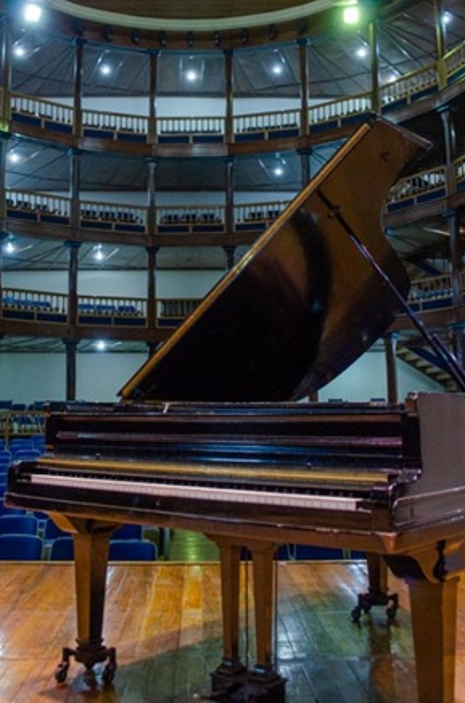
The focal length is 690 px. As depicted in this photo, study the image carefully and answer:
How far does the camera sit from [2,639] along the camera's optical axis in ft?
11.3

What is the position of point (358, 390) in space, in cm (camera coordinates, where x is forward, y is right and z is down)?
(2047, 370, 111)

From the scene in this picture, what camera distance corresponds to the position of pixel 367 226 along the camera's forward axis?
3.33m

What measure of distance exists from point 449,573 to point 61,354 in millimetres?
19173

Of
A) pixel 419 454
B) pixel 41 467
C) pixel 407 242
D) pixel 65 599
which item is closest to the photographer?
pixel 419 454

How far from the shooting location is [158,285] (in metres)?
20.9

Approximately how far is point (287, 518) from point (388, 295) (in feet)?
5.29

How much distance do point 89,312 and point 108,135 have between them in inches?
196

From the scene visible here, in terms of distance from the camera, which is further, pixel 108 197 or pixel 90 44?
pixel 108 197

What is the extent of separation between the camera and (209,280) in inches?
817

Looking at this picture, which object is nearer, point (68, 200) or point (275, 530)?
point (275, 530)

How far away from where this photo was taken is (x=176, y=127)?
20683mm

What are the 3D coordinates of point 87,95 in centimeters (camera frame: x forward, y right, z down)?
(2103, -458, -810)

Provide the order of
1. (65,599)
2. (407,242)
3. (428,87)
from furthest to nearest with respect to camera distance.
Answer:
(407,242) → (428,87) → (65,599)

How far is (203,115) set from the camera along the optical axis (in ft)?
70.8

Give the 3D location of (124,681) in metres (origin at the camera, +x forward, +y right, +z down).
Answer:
(3.02, -0.46, 1.40)

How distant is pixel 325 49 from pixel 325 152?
310cm

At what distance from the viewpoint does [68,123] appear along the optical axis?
59.1ft

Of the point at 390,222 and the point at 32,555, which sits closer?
the point at 32,555

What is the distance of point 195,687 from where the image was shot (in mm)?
2950

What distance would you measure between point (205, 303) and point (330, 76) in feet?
63.4

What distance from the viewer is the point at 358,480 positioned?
7.12 feet

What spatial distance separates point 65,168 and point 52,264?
9.68 ft
